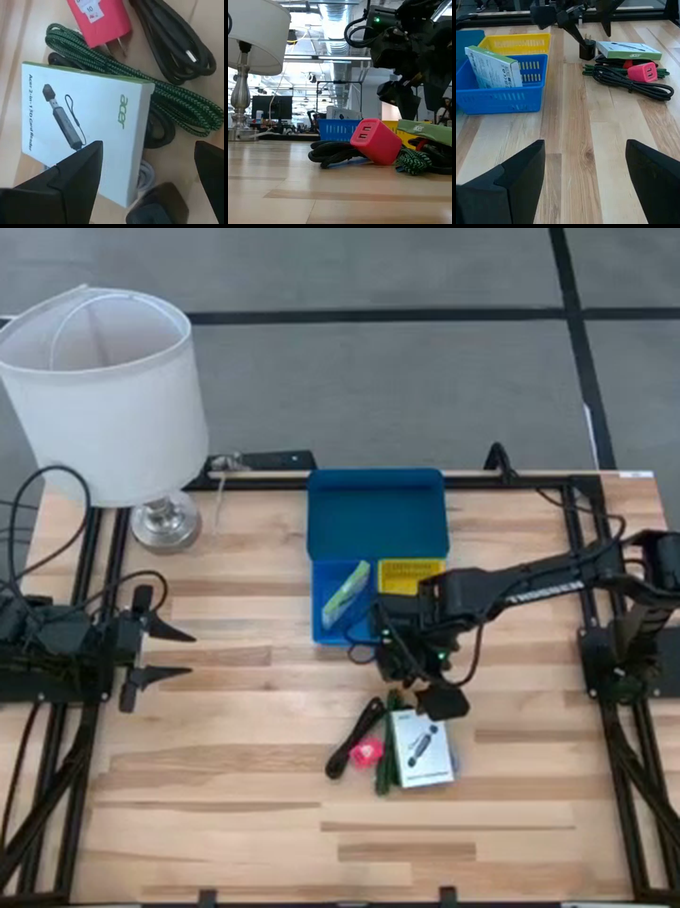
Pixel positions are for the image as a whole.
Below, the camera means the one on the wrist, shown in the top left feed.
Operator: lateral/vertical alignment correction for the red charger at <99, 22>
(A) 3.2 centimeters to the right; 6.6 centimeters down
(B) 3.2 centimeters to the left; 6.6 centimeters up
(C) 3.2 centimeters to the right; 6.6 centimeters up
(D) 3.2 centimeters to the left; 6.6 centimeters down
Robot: B
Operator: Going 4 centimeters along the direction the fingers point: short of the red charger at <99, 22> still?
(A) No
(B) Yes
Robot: B
